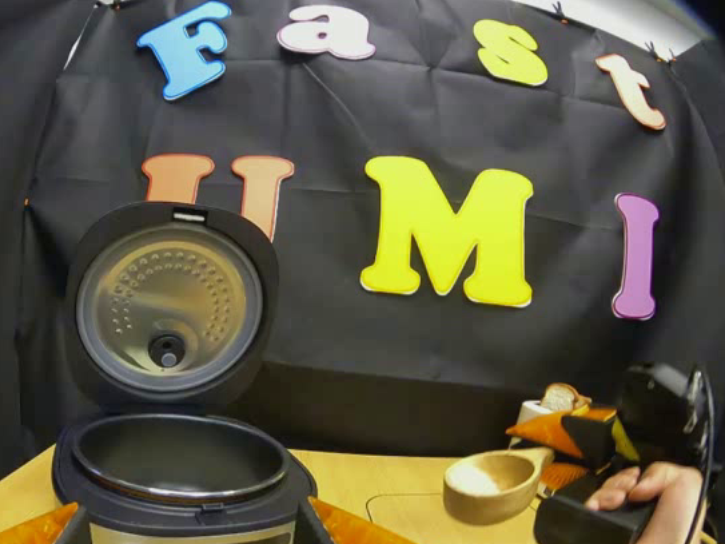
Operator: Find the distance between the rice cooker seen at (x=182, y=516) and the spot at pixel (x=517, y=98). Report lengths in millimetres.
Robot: 991
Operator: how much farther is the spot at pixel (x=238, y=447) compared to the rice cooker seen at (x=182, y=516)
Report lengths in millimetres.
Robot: 161
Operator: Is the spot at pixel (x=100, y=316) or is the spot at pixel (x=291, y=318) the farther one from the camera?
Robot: spot at pixel (x=291, y=318)
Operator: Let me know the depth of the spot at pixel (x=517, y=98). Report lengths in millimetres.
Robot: 829
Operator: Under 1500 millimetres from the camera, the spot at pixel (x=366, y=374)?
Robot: yep
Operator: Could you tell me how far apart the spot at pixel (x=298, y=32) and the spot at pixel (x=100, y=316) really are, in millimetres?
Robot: 868
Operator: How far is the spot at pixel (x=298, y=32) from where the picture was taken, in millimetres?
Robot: 855
